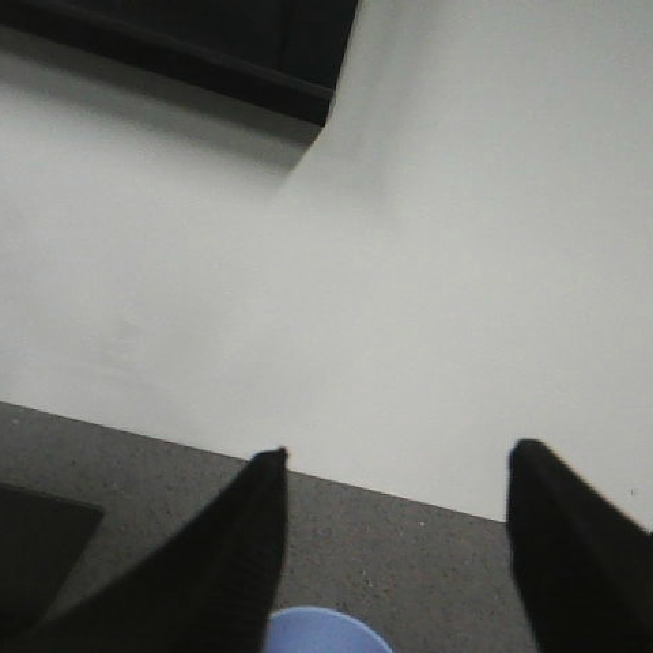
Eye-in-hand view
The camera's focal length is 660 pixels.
Counting only the direction the gripper points, the blue cup is ahead of the jaw tips by 152 millimetres.
To point right at the blue cup, I need to shift 49 millimetres left and 187 millimetres down.
